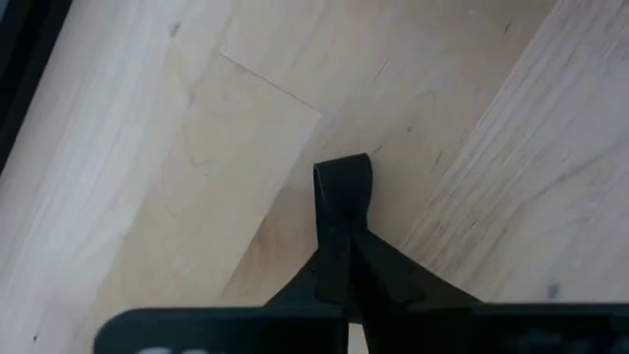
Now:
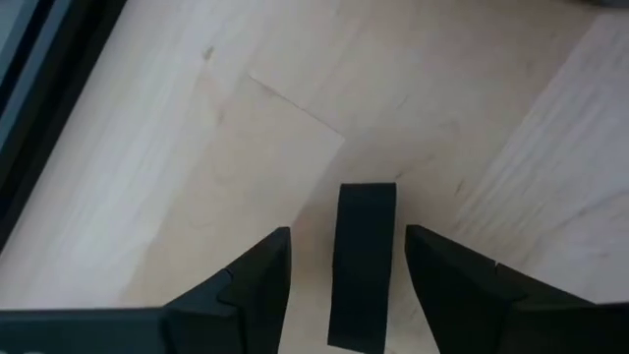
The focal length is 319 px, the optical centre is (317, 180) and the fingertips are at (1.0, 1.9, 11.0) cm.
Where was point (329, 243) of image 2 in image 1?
[310, 224]
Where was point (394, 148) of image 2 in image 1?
[371, 122]
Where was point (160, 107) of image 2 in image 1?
[128, 89]
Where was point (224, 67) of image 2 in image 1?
[193, 44]
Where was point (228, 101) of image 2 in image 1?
[200, 81]
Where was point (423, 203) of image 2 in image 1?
[402, 177]
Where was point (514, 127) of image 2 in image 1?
[492, 94]
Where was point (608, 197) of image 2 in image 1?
[590, 160]
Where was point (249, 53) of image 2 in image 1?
[218, 28]
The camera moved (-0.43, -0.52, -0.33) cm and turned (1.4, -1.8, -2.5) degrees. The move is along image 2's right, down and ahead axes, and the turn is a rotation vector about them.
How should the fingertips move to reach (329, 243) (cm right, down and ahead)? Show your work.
Same point in image 1: (310, 224)
Lens distortion: small
With the camera's turn undone = (310, 224) rotated by (-1.4, 1.8, 2.5) degrees = (318, 232)
Disparity in x = 318 - 329 = -11 px
Pixels from centre = 318 - 317 = 1 px
Depth = (focal length * move right - pixels from centre * move ahead) / disparity = (319 * (-0.43) - 1 * (-0.33)) / (-11) = (-137.17 - (-0.33)) / (-11) = -136.84 / (-11) = 12.4 cm
Right of the camera = (x - centre x) * depth / focal length = (329 - 317) * 12.4 / 319 = 0.5 cm
Down from the camera = (y - centre y) * depth / focal length = (243 - 180) * 12.4 / 319 = 2.4 cm
Offset = (right, down, depth) - fingertips = (0.5, 2.4, 12.4) - (1.0, 1.9, 11.0) = (-0.5, 0.5, 1.4) cm
Between the fingers? maybe
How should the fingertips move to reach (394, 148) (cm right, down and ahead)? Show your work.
Same point in image 1: (371, 122)
Lens distortion: small
With the camera's turn undone = (371, 122) rotated by (-1.4, 1.8, 2.5) degrees = (383, 132)
Disparity in y = 132 - 148 = -16 px
Pixels from centre = 132 - 180 = -48 px
Depth = (focal length * move down - pixels from centre * move ahead) / disparity = (319 * (-0.52) - (-48) * (-0.33)) / (-16) = (-165.88 - 15.84) / (-16) = -181.72 / (-16) = 11.4 cm
Right of the camera = (x - centre x) * depth / focal length = (394 - 317) * 11.4 / 319 = 2.8 cm
Down from the camera = (y - centre y) * depth / focal length = (148 - 180) * 11.4 / 319 = -1.1 cm
Offset = (right, down, depth) - fingertips = (2.8, -1.1, 11.4) - (1.0, 1.9, 11.0) = (1.8, -3.0, 0.4) cm
Between the fingers? no
